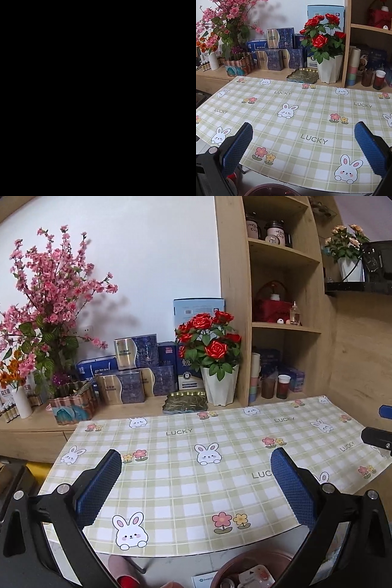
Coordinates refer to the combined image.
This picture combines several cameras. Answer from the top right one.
Input: Say which is nearer to the lens: the table at (345, 185) or the green tray at (304, 76). Answer in JSON.
Output: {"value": "table"}
Input: Compare the surface at (221, 19) with the red basket at (380, 15): which one is closer to the camera? Answer in JSON.
Output: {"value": "red basket at (380, 15)"}
Input: What depth does the camera see the surface at (226, 50) at? Give it in centimeters. Answer in JSON.
Output: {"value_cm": 111.9}
Input: what depth is the surface at (212, 140) at
Give it in centimeters. Answer in JSON.
Output: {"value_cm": 42.2}
Input: Which one is farther, camera-wise: the surface at (301, 66) or the surface at (332, 182)? Answer in JSON.
Output: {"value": "surface at (301, 66)"}
Input: How far away does the surface at (339, 175) sit from the point where this was shot? Give it in centimeters. Answer in JSON.
Output: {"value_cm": 30.2}
Input: i need the depth for the surface at (328, 171)
Give it in centimeters. Answer in JSON.
Output: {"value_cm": 32.0}
